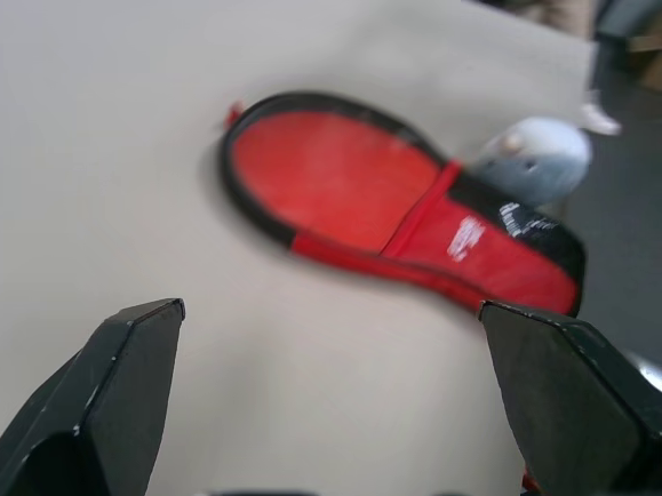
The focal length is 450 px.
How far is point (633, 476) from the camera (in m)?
0.059
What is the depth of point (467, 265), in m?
0.268
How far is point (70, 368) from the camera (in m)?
0.066
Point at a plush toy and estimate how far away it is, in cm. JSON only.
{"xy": [536, 160], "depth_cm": 29.9}
